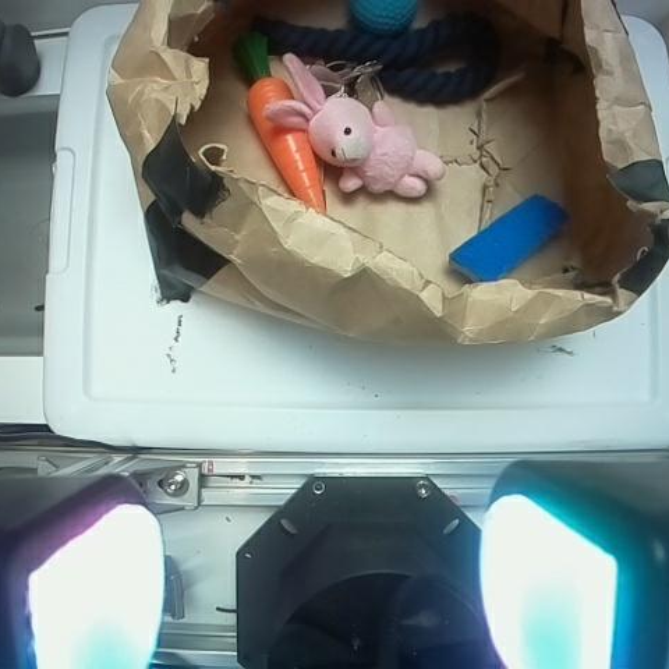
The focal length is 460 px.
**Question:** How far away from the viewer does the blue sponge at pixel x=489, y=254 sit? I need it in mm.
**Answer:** 263 mm

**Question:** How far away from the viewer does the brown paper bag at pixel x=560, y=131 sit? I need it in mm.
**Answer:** 287 mm

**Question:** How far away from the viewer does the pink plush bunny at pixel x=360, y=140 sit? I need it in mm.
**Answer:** 251 mm

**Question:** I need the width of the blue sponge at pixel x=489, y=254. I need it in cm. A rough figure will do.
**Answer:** 3 cm

